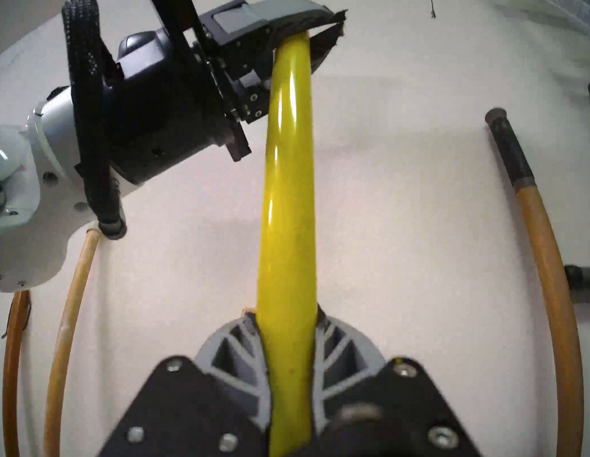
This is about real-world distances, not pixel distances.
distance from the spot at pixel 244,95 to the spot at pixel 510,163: 441 millimeters
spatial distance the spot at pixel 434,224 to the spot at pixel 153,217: 502 millimeters
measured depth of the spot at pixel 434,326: 359 millimeters
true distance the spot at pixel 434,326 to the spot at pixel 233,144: 344 millimeters
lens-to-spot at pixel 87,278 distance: 484 millimeters
